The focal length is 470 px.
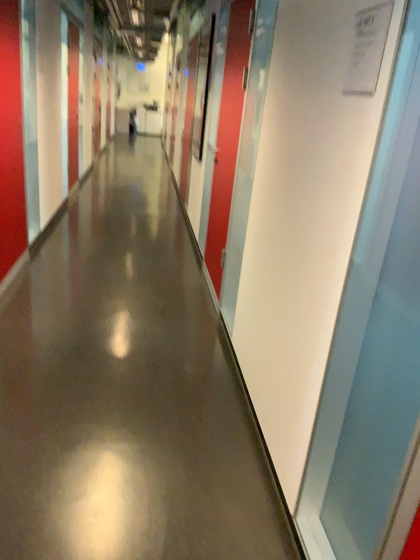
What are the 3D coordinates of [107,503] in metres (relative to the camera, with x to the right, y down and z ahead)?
(-0.38, 0.85, 1.72)

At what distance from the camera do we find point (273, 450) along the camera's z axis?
187 centimetres

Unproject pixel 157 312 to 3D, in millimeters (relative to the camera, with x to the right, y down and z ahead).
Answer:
(-364, 274, 3275)

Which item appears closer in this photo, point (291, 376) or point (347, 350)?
point (347, 350)

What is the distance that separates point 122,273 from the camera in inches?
153

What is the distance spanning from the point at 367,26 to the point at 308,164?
1.63 ft

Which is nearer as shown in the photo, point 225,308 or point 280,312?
point 280,312

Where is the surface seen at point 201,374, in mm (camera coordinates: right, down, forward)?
(-45, 562, 2611)

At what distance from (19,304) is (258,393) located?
1863 mm

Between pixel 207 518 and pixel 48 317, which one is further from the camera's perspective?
pixel 48 317

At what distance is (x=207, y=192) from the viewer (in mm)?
3938

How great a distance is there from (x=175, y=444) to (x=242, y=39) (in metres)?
2.39

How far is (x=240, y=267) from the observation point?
267cm

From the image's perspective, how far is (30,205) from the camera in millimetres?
3820

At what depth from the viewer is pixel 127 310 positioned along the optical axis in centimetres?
326

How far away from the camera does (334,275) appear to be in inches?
54.3

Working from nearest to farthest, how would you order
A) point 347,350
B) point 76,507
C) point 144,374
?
point 347,350, point 76,507, point 144,374

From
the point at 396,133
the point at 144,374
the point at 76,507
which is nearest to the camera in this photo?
the point at 396,133

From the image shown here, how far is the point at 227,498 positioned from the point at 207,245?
2.27m

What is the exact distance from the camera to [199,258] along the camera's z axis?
13.8 ft

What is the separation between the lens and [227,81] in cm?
337

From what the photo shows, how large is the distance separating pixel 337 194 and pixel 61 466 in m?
1.47

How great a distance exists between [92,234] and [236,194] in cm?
231
